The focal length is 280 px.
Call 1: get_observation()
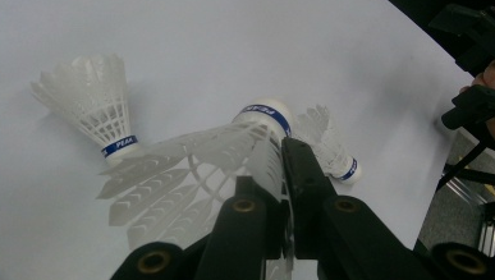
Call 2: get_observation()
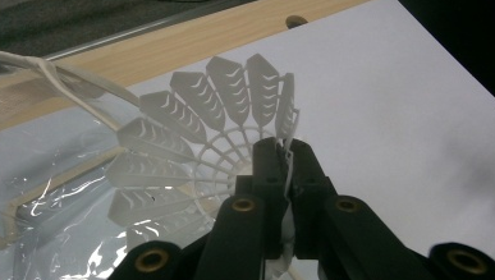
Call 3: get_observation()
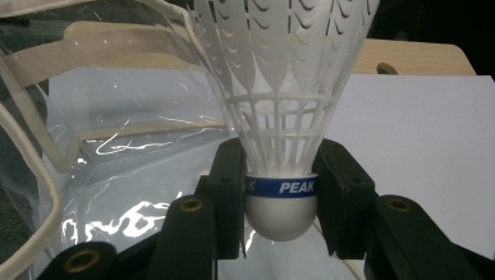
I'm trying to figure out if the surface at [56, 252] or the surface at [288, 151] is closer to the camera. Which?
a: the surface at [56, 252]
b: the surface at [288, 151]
b
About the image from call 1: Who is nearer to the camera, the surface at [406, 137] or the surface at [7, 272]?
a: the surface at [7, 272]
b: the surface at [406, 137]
a
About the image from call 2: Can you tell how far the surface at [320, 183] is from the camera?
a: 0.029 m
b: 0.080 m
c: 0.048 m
b
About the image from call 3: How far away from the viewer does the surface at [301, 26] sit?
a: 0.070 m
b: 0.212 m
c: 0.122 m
a
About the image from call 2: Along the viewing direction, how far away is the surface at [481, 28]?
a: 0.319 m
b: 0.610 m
b
